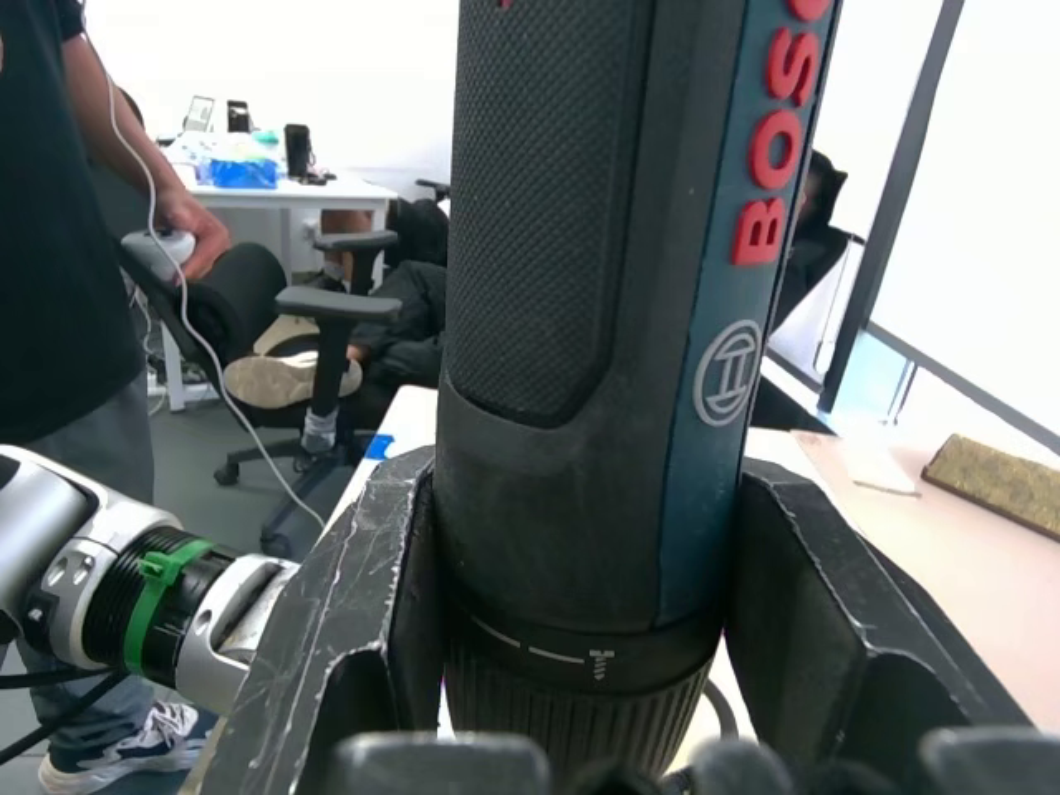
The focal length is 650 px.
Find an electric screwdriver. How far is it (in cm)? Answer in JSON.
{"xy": [631, 136], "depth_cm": 5.5}
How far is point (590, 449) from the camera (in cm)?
6.3
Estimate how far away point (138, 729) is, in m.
0.95
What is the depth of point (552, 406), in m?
0.06
